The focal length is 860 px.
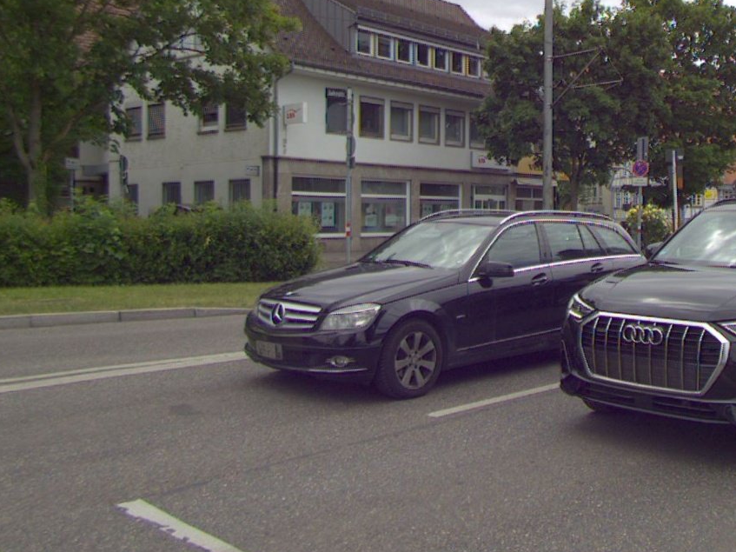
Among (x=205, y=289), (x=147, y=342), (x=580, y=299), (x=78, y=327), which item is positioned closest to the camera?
(x=580, y=299)

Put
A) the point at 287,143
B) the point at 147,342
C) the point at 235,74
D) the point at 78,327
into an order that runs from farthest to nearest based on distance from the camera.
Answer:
the point at 287,143, the point at 235,74, the point at 78,327, the point at 147,342

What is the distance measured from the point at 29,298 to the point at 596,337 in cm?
836

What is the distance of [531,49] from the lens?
30311 millimetres

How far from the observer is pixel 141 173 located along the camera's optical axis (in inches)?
1390

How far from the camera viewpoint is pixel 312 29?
31.6 meters

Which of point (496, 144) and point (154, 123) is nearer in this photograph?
point (496, 144)

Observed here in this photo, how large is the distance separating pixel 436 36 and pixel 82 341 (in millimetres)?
28644

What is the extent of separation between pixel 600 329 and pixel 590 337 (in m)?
0.11

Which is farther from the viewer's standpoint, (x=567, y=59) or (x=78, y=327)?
(x=567, y=59)

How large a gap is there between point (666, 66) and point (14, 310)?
2912 centimetres

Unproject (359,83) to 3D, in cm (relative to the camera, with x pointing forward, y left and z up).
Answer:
(3247, 28, 703)

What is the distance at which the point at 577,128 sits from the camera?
35.1 meters

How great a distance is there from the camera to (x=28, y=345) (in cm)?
889

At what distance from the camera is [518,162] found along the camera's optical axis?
3946cm

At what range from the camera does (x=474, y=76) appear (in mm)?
36846

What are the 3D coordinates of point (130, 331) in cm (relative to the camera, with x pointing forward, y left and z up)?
(982, 252, -56)

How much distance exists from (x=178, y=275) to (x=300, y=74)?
15189 millimetres

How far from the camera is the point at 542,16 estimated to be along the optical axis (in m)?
29.2

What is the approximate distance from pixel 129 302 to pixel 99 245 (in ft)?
17.8

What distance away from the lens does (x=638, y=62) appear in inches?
1179

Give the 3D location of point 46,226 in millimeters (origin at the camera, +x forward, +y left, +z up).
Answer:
(16411, 5721, 900)

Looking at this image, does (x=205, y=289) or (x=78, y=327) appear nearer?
(x=78, y=327)
